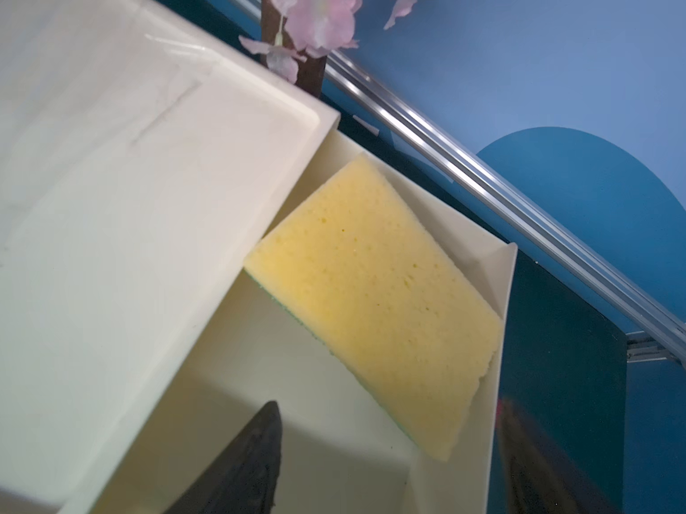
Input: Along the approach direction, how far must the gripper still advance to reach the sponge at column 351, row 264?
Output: Still 6.7 centimetres.
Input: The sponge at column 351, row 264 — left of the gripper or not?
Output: Yes
